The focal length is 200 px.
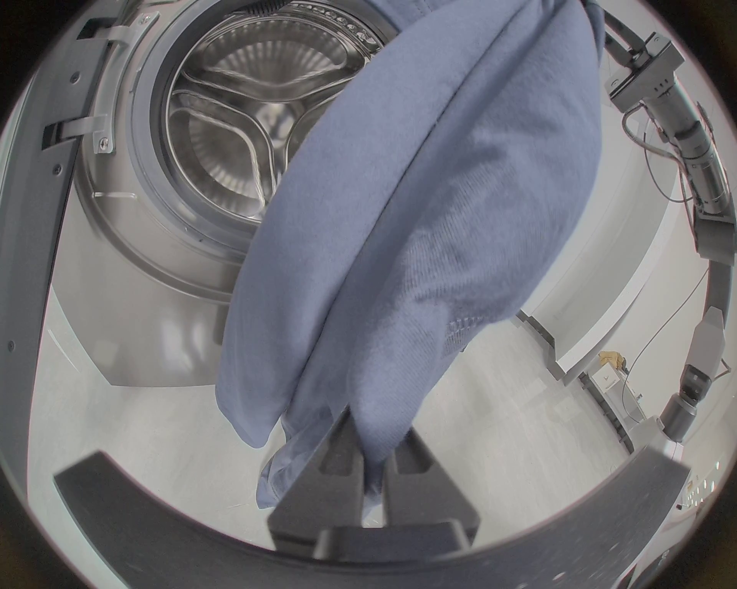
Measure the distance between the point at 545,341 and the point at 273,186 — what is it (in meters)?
2.863

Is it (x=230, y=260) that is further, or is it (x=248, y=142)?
(x=248, y=142)

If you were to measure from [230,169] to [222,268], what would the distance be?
1.001 feet

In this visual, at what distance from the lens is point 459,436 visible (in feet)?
1.564

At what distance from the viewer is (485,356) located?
92.8cm

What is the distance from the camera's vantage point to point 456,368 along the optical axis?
0.735 metres

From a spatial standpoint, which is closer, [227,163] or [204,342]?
[204,342]

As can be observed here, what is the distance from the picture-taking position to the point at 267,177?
382 millimetres

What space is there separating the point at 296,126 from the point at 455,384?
894 millimetres

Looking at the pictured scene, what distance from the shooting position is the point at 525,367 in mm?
1061

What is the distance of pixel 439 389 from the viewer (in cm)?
61.2

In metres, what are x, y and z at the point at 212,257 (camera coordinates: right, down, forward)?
(-0.169, -0.039, 0.179)

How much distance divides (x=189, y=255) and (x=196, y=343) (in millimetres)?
146

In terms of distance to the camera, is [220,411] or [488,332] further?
[488,332]

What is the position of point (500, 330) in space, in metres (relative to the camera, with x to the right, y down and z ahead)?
(1.009, 0.284, 1.343)

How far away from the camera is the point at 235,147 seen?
12.08 inches

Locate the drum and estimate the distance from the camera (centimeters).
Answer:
(230, 138), 28.8 centimeters

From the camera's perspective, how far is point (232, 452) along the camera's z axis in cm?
24.6
